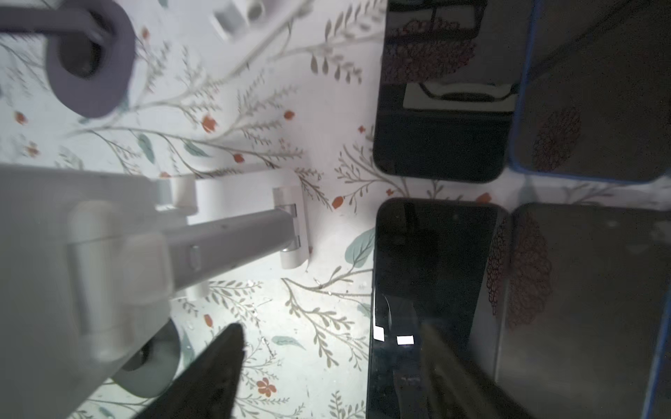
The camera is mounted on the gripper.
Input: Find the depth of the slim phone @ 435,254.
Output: It's about 14 cm away.
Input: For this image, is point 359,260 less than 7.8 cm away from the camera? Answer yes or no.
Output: No.
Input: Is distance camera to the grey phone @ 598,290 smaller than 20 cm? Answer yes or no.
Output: Yes.
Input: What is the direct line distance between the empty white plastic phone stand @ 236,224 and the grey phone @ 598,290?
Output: Estimated: 18 cm.
